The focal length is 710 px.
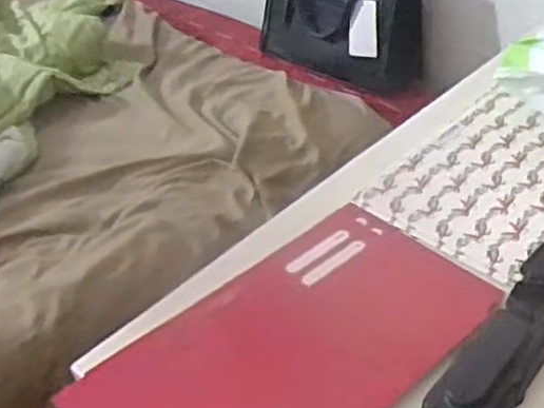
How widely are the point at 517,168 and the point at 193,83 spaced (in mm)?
573

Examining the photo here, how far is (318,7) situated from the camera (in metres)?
1.095

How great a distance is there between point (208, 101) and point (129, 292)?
35.4cm

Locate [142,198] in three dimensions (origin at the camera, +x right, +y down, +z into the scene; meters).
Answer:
(-0.143, -0.007, 0.875)

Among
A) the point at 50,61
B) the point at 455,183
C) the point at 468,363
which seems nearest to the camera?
the point at 468,363

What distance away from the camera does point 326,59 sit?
1.110 m

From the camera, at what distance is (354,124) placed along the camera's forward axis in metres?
0.976

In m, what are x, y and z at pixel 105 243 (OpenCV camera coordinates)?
(-0.173, 0.041, 0.831)

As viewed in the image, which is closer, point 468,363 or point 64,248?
point 468,363

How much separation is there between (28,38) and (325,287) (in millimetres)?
759

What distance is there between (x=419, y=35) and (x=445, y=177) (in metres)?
0.495

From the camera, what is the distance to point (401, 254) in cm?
60.8

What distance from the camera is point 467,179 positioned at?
646 millimetres

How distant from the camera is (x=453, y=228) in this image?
1.965 ft

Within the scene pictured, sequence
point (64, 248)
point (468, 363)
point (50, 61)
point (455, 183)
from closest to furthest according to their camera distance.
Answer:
point (468, 363), point (455, 183), point (64, 248), point (50, 61)

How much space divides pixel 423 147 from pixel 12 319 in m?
0.421

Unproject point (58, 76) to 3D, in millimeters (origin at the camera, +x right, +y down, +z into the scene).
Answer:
(-286, -179, 1061)

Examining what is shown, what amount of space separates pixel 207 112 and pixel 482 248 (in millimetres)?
519

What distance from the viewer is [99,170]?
0.925 m

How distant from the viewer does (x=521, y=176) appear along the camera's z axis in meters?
0.636

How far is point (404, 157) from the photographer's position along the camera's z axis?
2.262 ft

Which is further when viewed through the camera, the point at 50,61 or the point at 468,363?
the point at 50,61
